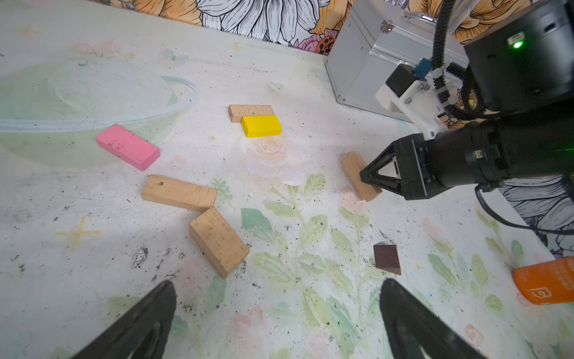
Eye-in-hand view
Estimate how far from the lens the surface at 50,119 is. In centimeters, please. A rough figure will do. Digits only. 24
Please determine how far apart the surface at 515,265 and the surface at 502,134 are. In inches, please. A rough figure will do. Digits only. 14
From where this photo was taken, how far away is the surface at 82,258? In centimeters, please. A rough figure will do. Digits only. 19
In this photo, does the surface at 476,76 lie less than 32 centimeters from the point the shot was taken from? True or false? true
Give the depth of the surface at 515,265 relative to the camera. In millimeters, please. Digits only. 401
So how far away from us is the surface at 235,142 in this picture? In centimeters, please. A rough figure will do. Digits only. 32
